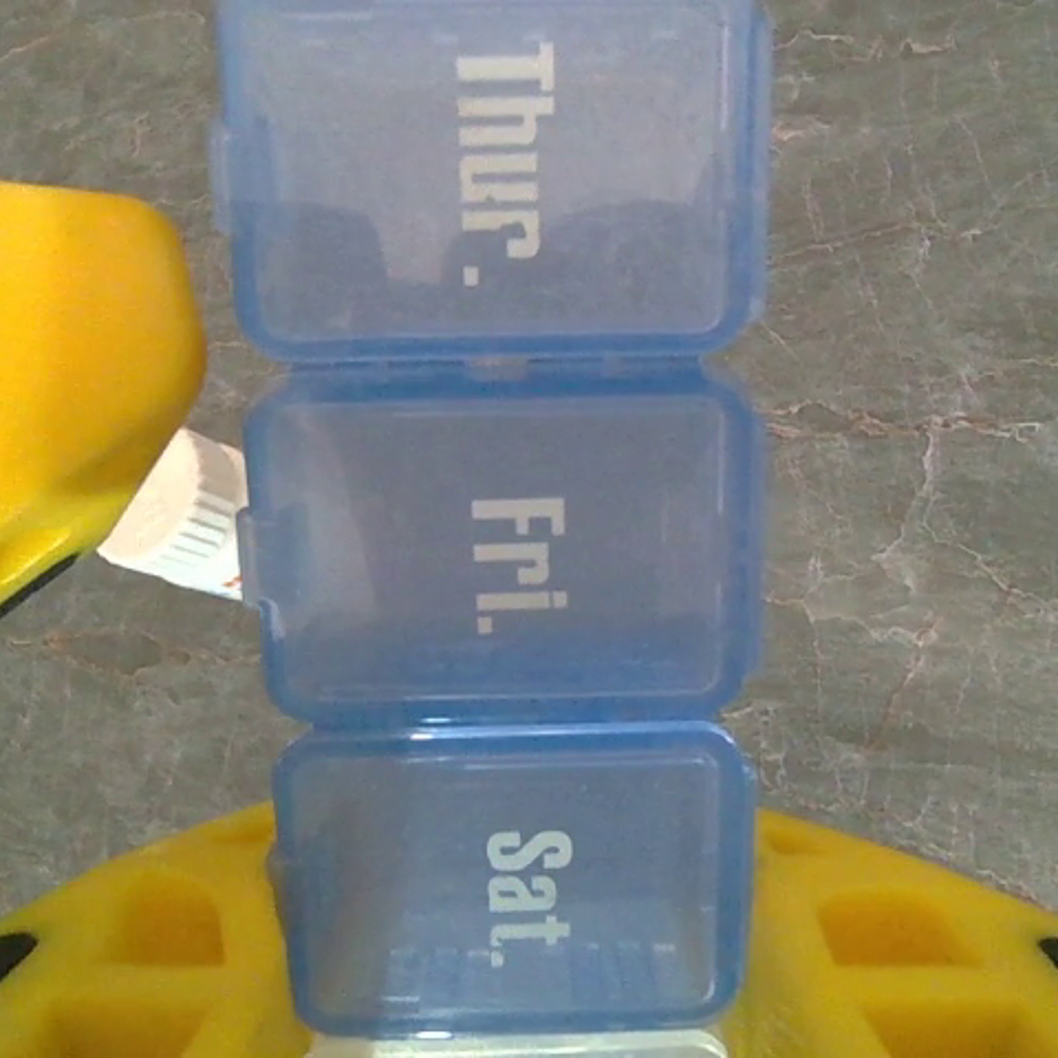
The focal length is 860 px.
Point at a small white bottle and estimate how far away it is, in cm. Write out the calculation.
Location: (175, 534)
Endpoints: (167, 579), (211, 442)
Span in pixels = sqrt((211 - 167)^2 + (579 - 442)^2) = 144 px
Physical span ≈ 4.0 cm
Depth = focal length * physical span / span in pixels = 860 * 4.0 / 144 = 23.9 cm
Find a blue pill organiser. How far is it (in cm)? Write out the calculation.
Location: (483, 880)
Endpoints: (279, 884), (750, 874)
Span in pixels = sqrt((750 - 279)^2 + (884 - 874)^2) = 471 px
Physical span ≈ 3.9 cm
Depth = focal length * physical span / span in pixels = 860 * 3.9 / 471 = 7.1 cm
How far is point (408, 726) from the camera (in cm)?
6.9
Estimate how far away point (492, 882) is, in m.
0.07
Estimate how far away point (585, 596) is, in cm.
6.7
